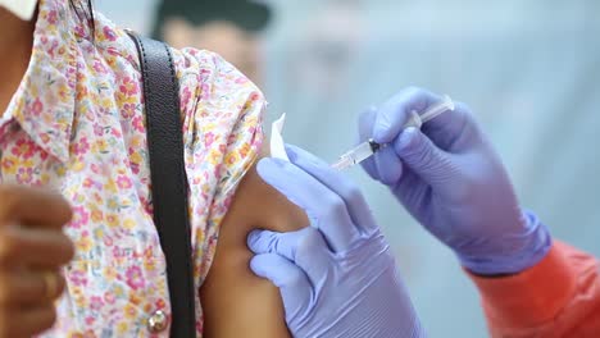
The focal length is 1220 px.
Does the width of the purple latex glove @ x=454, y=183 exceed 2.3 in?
Yes.
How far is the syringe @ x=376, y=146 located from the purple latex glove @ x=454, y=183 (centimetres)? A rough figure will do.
Roughly 8 cm in a straight line.
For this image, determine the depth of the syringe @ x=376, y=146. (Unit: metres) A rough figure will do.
It's about 1.03 m away.
